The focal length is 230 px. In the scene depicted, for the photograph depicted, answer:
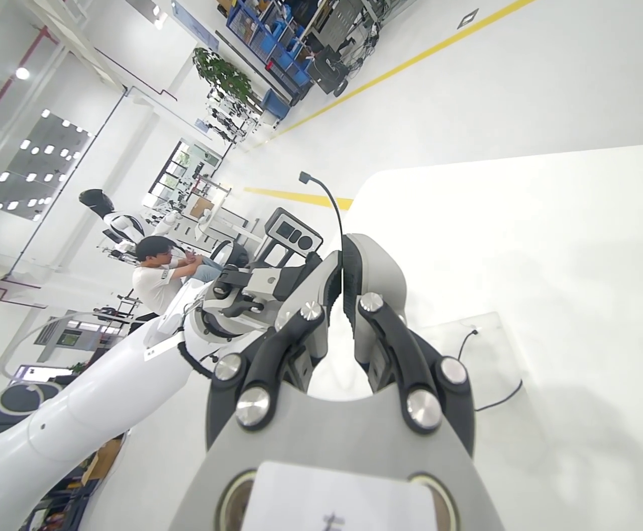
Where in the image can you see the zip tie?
(335, 211)

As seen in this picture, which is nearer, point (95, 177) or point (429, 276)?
point (429, 276)

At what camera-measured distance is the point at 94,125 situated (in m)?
4.36

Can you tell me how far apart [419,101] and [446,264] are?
6.767ft

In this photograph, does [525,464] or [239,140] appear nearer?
[525,464]

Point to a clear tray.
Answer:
[494, 322]

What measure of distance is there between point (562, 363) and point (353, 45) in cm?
442.2

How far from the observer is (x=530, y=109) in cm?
114.7

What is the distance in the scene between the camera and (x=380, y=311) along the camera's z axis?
81mm

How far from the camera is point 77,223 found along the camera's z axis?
421.8 cm

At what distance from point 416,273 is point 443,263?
0.133 feet

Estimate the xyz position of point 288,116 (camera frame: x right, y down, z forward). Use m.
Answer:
(-1.119, -2.799, 4.755)

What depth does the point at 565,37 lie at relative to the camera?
120.1cm

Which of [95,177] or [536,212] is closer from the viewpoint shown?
[536,212]

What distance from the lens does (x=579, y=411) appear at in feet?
0.56

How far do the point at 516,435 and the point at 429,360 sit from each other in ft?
0.68

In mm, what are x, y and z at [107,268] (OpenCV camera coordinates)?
(-4700, 405, 4510)

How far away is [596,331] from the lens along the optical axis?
0.603 feet

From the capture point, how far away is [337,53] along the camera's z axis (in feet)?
10.16
